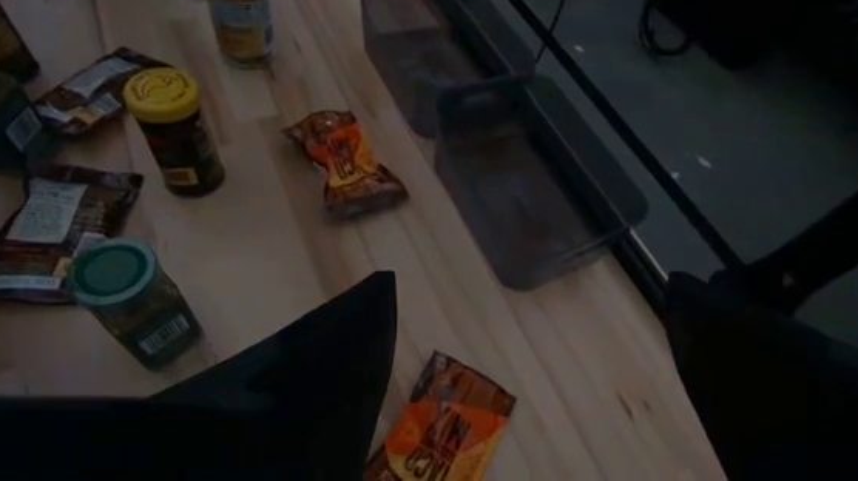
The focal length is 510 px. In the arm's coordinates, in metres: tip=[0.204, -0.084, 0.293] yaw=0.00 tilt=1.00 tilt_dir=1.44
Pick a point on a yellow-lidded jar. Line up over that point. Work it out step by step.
Yellow-lidded jar: at (162, 94)
Going straight down, the gripper lands: below the image
Error right in the image ≈ -0.217 m
Error up in the image ≈ 0.232 m
Image right, in the arm's axes = (cos(yaw), sin(yaw)) = (cos(0.00), sin(0.00)) = (1.000, 0.000)
Image up, in the arm's axes = (-sin(yaw), cos(yaw)) = (0.000, 1.000)
Move = error right · image right + error up · image up = -0.217 · (1.000, 0.000) + 0.232 · (0.000, 1.000) = (-0.217, 0.232) m
Goal = tip + move = (0.204, -0.084) + (-0.217, 0.232) = (-0.013, 0.148) m
Distance to move = √((-0.217)² + 0.232²) = 0.318 m
Lined up before moving (within 0.02 m)? 0.318 ≥ 0.02, so no
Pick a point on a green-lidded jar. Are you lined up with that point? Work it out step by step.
Green-lidded jar: at (121, 285)
Going straight down, the gripper lands: below the image
Error right in the image ≈ -0.185 m
Error up in the image ≈ 0.081 m
Image right, in the arm's axes = (cos(yaw), sin(yaw)) = (cos(0.00), sin(0.00)) = (1.000, 0.000)
Image up, in the arm's axes = (-sin(yaw), cos(yaw)) = (0.000, 1.000)
Move = error right · image right + error up · image up = -0.185 · (1.000, 0.000) + 0.081 · (0.000, 1.000) = (-0.185, 0.081) m
Goal = tip + move = (0.204, -0.084) + (-0.185, 0.081) = (0.019, -0.003) m
Distance to move = √((-0.185)² + 0.081²) = 0.202 m
Lined up (within 0.02 m)? 0.202 ≥ 0.02, so no
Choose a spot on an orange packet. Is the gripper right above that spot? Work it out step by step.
Orange packet: at (364, 188)
Going straight down, the gripper lands: below the image
Error right in the image ≈ -0.071 m
Error up in the image ≈ 0.239 m
Image right, in the arm's axes = (cos(yaw), sin(yaw)) = (cos(0.00), sin(0.00)) = (1.000, 0.000)
Image up, in the arm's axes = (-sin(yaw), cos(yaw)) = (0.000, 1.000)
Move = error right · image right + error up · image up = -0.071 · (1.000, 0.000) + 0.239 · (0.000, 1.000) = (-0.071, 0.239) m
Goal = tip + move = (0.204, -0.084) + (-0.071, 0.239) = (0.133, 0.155) m
Distance to move = √((-0.071)² + 0.239²) = 0.249 m
Lined up (within 0.02 m)? 0.249 ≥ 0.02, so no
